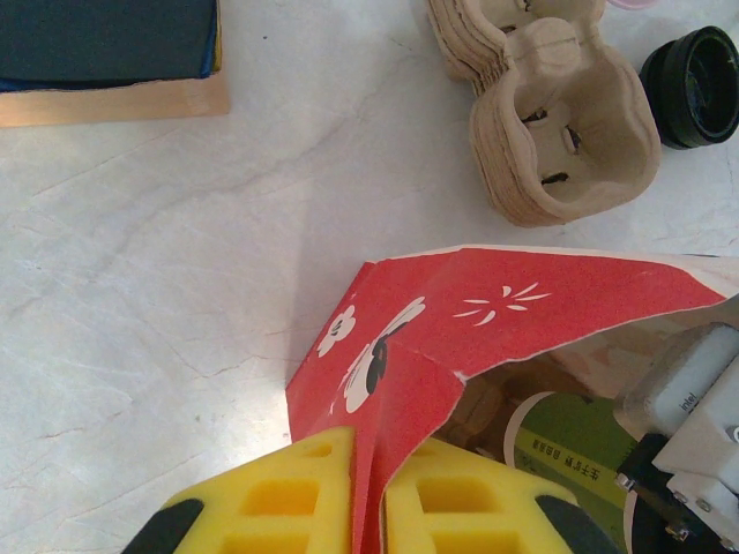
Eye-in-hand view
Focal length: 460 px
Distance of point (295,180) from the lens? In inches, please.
12.9 in

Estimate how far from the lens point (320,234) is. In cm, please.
32.9 cm

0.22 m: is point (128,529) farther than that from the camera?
yep

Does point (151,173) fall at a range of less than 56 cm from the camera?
yep

